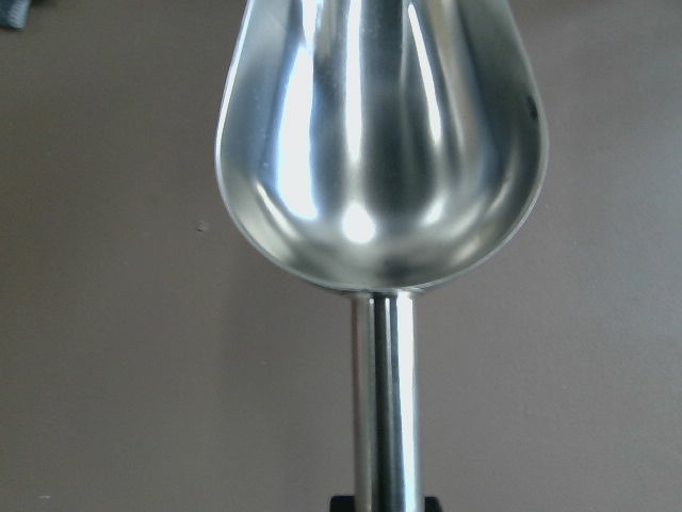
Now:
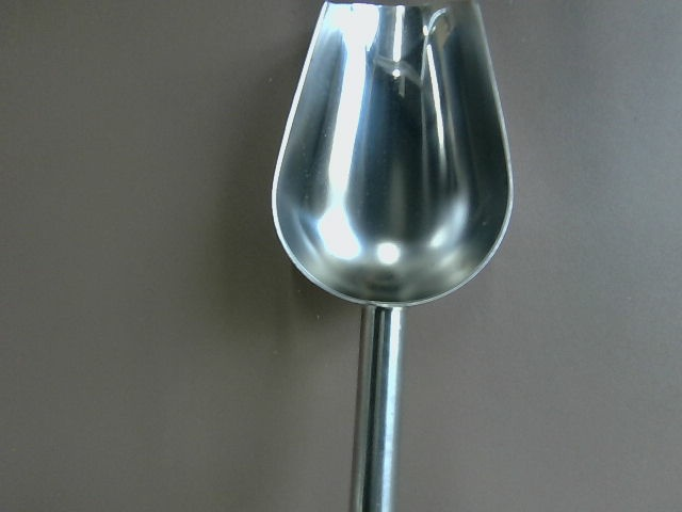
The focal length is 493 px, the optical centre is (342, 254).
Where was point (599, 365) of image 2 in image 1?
out of view
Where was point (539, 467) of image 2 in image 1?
out of view
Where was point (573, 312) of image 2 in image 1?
out of view
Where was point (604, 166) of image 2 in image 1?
out of view
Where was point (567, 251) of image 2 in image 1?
out of view
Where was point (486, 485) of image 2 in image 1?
out of view
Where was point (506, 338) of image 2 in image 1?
out of view
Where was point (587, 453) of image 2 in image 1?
out of view
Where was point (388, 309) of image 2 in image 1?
moved
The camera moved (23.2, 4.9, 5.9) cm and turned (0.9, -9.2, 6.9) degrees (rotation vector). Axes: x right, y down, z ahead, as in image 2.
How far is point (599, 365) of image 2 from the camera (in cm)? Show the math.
Same point in image 1: out of view, so can't triangulate
Estimated depth ≈ 22.3 cm
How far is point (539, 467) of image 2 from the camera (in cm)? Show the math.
Same point in image 1: out of view, so can't triangulate
Estimated depth ≈ 22.6 cm
